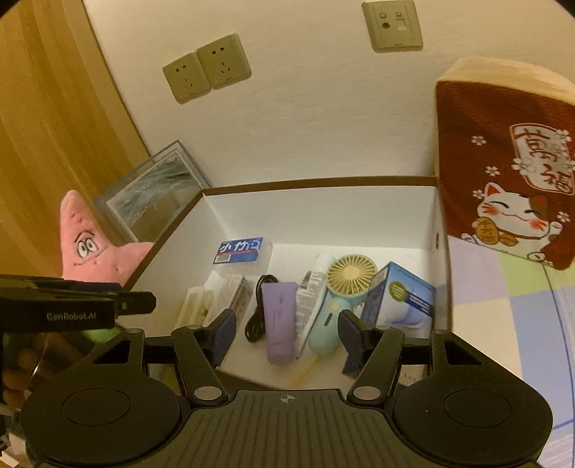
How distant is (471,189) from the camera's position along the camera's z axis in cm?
27.6

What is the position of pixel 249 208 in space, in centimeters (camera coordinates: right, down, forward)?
(-5.7, -3.8, 39.9)

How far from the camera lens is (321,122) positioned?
45.5 cm

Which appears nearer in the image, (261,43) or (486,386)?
(486,386)

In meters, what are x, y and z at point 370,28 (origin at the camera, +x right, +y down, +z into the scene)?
(0.129, -0.324, 0.319)

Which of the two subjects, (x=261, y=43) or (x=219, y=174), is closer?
(x=261, y=43)

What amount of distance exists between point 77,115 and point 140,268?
355 millimetres

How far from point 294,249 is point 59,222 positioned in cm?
41.1

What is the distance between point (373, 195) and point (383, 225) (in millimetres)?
48

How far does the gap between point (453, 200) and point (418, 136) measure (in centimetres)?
17.7

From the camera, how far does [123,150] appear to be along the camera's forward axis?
1.605 feet

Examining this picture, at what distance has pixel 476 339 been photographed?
226mm

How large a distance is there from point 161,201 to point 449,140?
50.3 centimetres

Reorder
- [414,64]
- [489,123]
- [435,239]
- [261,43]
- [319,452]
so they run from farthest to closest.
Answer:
[261,43], [414,64], [435,239], [489,123], [319,452]

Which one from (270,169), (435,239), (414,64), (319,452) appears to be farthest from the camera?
(270,169)

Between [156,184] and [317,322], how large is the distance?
411 mm

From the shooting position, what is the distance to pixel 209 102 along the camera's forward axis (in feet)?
1.524

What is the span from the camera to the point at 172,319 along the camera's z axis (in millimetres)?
351

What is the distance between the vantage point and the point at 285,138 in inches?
19.36

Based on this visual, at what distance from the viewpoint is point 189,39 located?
1.242 ft

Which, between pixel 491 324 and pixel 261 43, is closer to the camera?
pixel 491 324

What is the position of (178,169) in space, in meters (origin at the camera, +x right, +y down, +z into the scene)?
(-0.226, -0.136, 0.520)

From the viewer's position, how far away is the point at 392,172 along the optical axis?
19.10 inches
